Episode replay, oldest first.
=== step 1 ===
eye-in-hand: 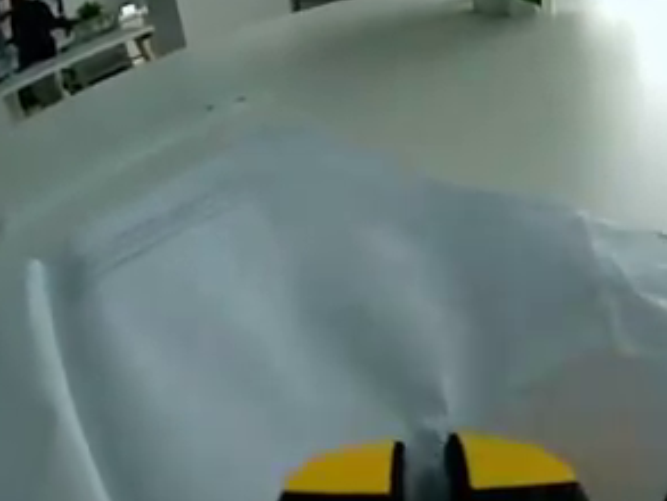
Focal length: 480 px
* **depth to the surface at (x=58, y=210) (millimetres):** 344
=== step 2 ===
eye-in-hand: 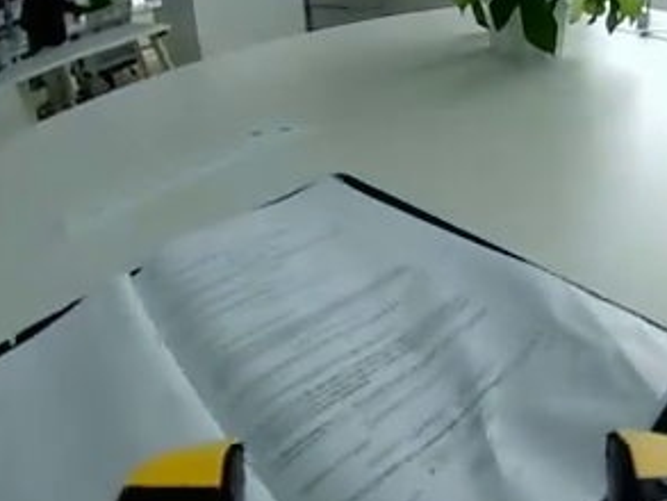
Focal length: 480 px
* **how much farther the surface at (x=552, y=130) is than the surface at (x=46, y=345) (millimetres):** 169
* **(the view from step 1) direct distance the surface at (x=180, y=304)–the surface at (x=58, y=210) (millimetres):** 228
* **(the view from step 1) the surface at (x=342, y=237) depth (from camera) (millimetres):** 211
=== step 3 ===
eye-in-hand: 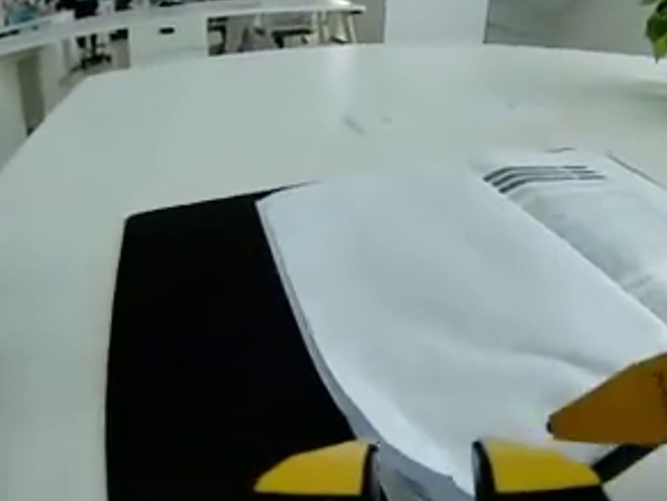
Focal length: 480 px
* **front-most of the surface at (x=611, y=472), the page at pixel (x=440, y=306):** surface at (x=611, y=472)
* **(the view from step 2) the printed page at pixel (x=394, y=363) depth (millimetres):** 221
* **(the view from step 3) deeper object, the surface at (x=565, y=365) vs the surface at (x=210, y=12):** surface at (x=210, y=12)
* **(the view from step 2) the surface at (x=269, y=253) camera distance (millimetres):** 312
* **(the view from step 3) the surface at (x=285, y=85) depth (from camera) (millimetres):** 721
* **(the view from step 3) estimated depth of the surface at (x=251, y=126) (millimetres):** 555
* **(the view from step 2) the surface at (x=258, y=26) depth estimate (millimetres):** 2680
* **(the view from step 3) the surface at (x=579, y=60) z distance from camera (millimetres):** 1039
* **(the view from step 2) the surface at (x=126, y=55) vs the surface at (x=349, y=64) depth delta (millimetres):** 2708
